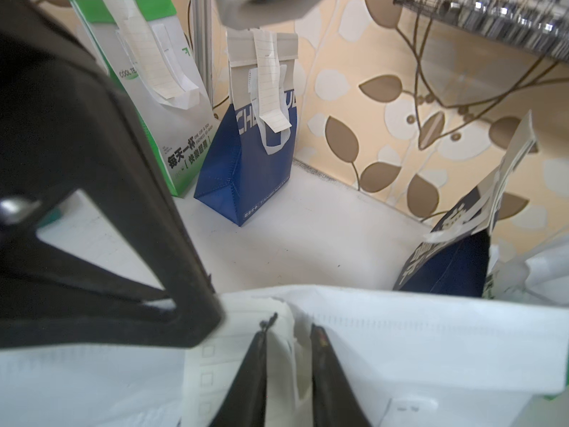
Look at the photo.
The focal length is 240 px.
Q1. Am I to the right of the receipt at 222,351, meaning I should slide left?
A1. Yes

